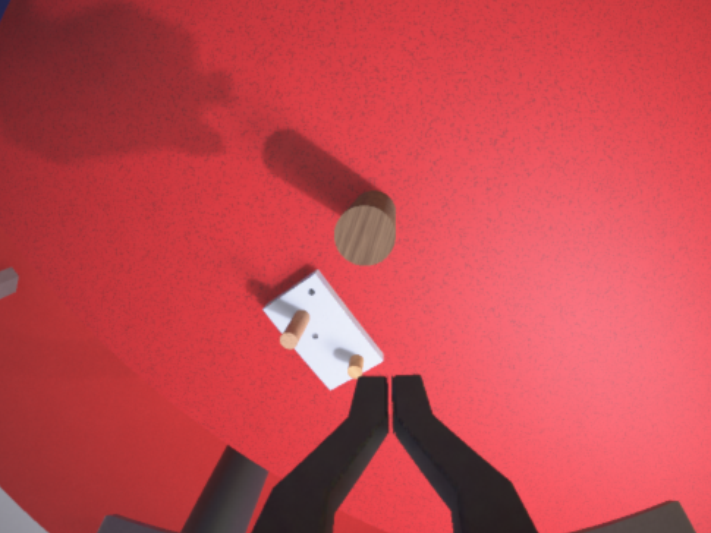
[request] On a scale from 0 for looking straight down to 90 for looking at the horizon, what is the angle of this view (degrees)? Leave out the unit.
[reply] 18
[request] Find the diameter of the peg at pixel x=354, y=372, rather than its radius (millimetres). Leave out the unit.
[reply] 11
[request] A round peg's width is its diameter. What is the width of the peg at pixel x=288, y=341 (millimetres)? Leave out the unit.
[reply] 12
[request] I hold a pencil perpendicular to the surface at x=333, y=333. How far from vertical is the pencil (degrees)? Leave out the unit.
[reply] 0
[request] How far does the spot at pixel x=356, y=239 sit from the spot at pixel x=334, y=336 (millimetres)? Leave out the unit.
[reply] 115
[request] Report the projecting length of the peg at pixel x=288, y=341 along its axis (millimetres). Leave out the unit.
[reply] 39
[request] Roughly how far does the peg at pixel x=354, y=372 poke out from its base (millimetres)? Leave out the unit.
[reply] 17
